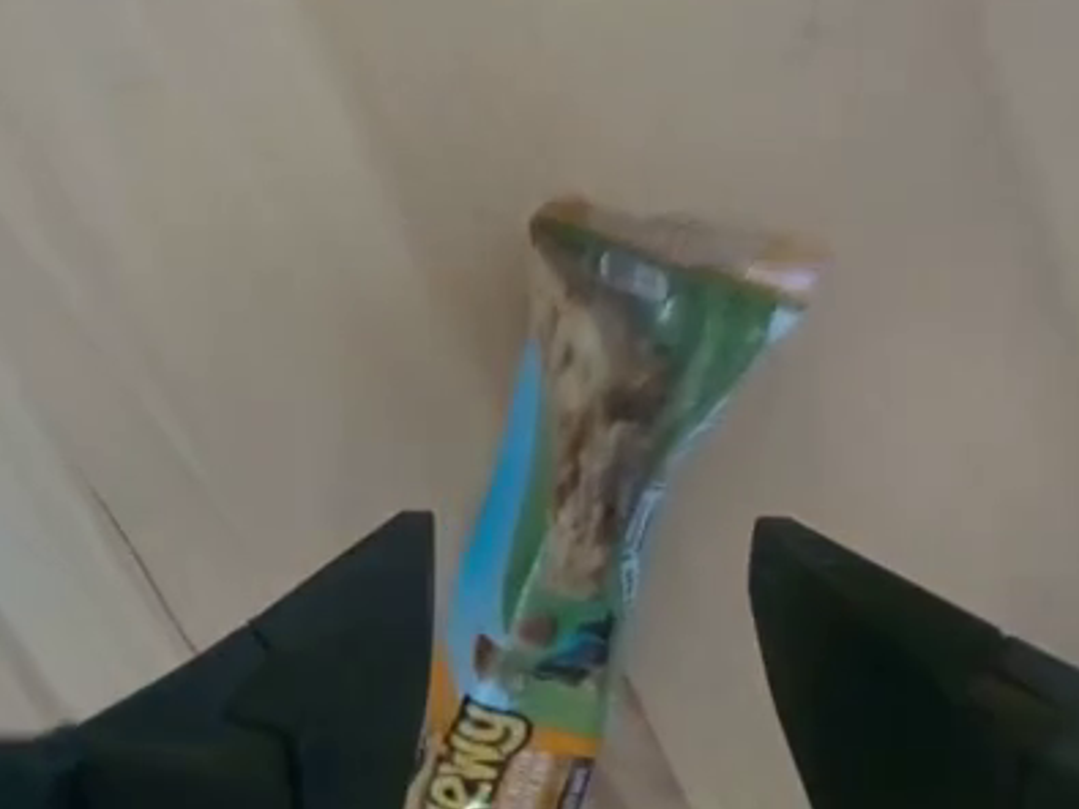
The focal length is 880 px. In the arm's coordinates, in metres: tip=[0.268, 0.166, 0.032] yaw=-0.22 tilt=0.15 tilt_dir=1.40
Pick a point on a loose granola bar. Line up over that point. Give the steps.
Loose granola bar: at (583, 547)
Going straight down, the gripper lands at: (578, 482)
Error right in the picture ~ 0.001 m
Error up in the picture ~ -0.011 m
Picture right, in the arm's axes = (cos(yaw), sin(yaw)) = (cos(-0.22), sin(-0.22)) = (0.976, -0.218)
Picture up, in the arm's axes = (-sin(yaw), cos(yaw)) = (0.218, 0.976)
Move = error right * picture right + error up * picture up = 0.001 * (0.976, -0.218) + (-0.011) * (0.218, 0.976) = (-0.001, -0.011) m
Goal = tip + move = (0.268, 0.166) + (-0.001, -0.011) = (0.267, 0.155) m
Length of the move = sqrt((-0.001)**2 + (-0.011)**2) = 0.011 m
Already lined up (within 0.02 m)? 0.011 < 0.02, so yes
